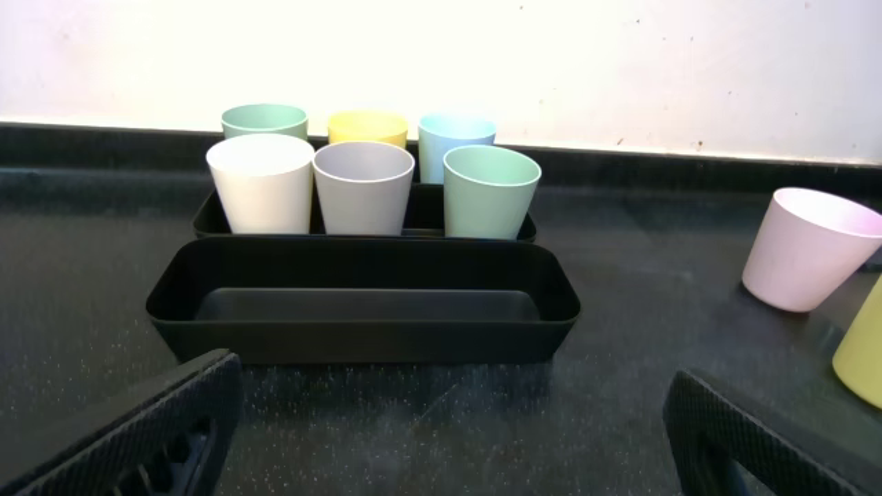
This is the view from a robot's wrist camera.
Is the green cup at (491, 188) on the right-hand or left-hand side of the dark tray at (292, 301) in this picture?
Right

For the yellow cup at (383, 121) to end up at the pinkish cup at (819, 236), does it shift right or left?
Right

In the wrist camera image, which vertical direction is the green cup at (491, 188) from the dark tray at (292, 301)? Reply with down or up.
Up

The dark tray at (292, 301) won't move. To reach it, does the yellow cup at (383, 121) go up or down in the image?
Down

